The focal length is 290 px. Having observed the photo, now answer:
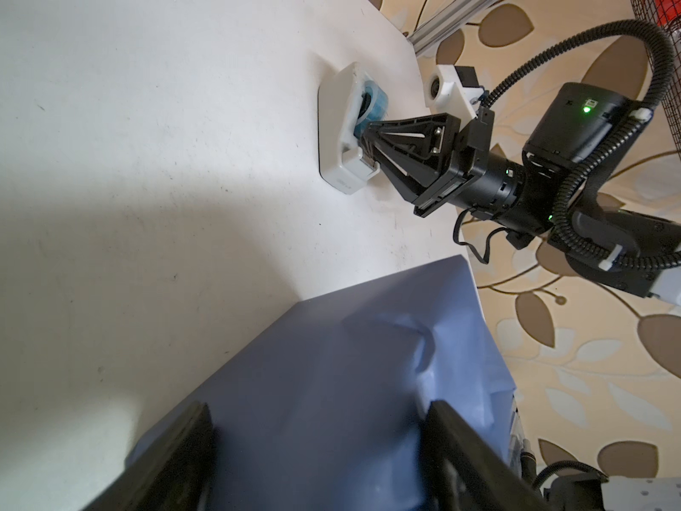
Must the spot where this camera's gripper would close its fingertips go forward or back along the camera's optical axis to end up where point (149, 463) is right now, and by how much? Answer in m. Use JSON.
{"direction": "back", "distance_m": 0.031}

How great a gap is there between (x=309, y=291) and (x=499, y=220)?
0.208 m

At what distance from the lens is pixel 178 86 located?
18.2cm

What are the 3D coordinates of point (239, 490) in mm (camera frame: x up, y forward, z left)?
(-63, 80, 29)

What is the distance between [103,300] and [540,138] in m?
0.354

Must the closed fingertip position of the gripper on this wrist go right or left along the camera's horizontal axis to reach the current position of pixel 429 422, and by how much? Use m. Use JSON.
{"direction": "right", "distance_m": 0.034}

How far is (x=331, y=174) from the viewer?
27.9 centimetres

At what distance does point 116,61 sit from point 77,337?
5.66 inches

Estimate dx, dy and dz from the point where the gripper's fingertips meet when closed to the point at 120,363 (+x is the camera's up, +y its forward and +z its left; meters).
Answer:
(0.001, 0.036, 0.100)

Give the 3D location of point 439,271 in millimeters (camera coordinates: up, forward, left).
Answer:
(-7, 143, -47)

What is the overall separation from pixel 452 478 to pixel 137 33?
0.847 feet

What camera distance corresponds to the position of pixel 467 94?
12.82 inches

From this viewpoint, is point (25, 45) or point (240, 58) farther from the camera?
point (240, 58)

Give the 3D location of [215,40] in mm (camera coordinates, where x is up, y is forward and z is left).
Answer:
(156, 214, 97)

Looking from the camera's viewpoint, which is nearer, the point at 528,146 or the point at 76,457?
the point at 76,457

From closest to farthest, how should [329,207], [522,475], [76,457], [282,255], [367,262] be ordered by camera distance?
[76,457]
[282,255]
[329,207]
[367,262]
[522,475]

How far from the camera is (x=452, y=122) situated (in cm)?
28.7

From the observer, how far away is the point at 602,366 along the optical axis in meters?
0.568

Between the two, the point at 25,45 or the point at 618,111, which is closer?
the point at 25,45

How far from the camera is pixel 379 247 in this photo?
340 mm

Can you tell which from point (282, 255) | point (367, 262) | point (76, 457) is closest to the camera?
point (76, 457)

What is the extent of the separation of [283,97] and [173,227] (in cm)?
16.5

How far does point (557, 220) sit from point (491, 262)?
0.403 m

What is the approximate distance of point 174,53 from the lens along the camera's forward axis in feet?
0.604

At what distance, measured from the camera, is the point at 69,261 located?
12.3cm

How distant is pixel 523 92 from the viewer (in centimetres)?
59.0

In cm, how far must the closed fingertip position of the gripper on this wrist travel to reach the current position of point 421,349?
4.1
